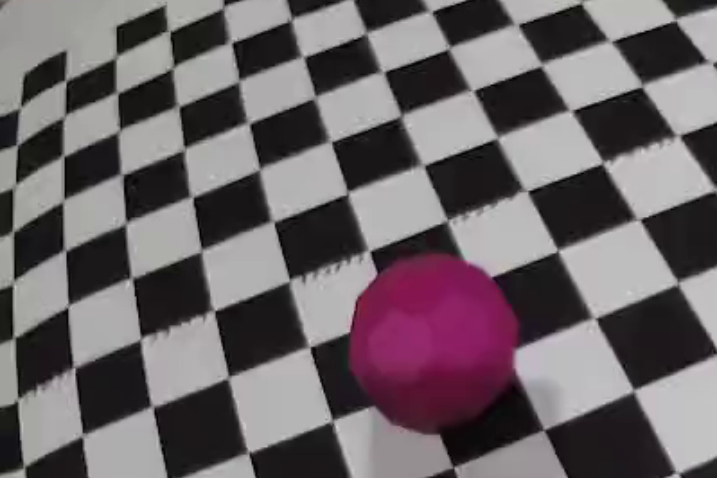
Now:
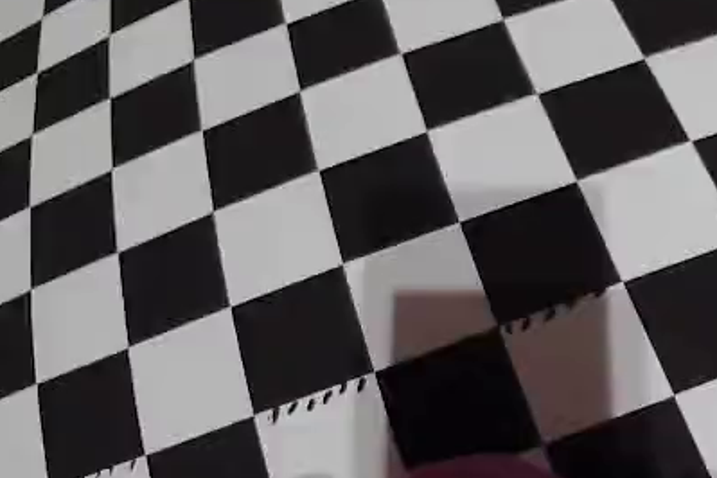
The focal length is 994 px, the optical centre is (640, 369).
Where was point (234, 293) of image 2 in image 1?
[276, 214]
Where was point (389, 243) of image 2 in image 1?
[378, 177]
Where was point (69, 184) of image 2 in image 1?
[151, 160]
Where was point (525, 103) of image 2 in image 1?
[464, 95]
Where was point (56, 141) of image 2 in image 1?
[138, 135]
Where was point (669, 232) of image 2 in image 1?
[555, 162]
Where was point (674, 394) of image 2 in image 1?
[559, 250]
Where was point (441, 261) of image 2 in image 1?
[411, 187]
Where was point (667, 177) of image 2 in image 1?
[556, 131]
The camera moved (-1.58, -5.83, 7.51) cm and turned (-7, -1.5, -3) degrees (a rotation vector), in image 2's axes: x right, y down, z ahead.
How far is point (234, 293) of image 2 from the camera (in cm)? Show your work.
Same point in image 1: (276, 214)
Lens distortion: too large to triangulate
Estimated depth: about 14.9 cm
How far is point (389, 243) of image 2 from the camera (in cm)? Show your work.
Same point in image 1: (378, 177)
Lens distortion: too large to triangulate
Estimated depth: about 15.2 cm
